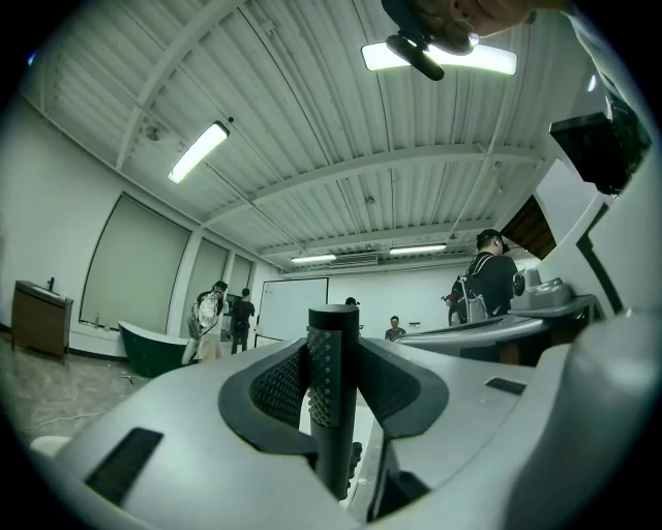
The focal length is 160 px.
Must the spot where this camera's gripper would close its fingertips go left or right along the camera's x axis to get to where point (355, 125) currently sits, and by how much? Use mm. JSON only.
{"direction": "right", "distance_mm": 375}

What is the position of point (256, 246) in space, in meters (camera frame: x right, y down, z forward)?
(-2.878, -0.651, 5.572)

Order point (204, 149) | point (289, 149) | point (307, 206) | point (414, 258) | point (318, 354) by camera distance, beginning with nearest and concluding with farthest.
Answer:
point (318, 354) → point (204, 149) → point (289, 149) → point (307, 206) → point (414, 258)

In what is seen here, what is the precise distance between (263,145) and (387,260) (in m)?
5.465

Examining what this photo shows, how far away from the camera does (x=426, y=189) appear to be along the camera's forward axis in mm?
3111

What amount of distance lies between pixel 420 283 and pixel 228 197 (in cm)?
689.4

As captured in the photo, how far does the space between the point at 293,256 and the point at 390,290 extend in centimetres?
398.1

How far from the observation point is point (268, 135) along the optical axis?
213.4cm

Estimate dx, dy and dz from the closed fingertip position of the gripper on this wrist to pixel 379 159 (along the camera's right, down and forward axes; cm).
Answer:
(83.4, -191.1, 231.2)

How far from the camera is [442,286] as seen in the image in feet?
17.235

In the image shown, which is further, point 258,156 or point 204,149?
point 258,156

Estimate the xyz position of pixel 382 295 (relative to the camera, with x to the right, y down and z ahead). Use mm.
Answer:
(1950, 1224, 5822)

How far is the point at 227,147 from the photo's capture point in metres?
2.203

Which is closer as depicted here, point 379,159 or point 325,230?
point 379,159

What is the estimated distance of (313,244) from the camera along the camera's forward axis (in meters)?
5.253

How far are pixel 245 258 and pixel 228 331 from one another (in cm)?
263.5

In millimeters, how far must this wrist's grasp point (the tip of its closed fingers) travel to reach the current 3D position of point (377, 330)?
6115

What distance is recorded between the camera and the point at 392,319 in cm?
485.5

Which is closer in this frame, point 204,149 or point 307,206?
point 204,149

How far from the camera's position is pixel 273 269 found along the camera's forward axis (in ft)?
20.783

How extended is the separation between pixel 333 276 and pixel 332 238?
2.027 m

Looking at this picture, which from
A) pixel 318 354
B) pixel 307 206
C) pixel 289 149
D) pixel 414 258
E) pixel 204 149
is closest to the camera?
pixel 318 354

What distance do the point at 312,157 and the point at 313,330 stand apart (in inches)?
130.01

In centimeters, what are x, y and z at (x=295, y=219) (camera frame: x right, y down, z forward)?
(-105.1, -127.0, 434.2)

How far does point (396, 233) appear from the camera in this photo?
175.93 inches

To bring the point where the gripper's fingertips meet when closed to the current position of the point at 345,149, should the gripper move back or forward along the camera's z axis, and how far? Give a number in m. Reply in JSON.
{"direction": "forward", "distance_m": 2.358}

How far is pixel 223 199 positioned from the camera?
3.423 metres
